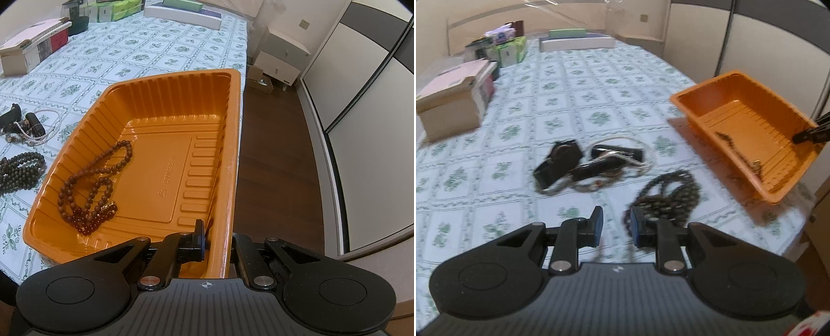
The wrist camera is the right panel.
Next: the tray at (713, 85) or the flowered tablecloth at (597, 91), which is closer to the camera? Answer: tray
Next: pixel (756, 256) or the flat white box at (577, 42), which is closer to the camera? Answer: pixel (756, 256)
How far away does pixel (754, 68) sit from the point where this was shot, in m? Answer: 0.936
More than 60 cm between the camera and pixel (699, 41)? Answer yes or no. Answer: yes
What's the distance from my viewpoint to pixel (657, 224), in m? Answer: 0.096
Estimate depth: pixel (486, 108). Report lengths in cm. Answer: 36.6
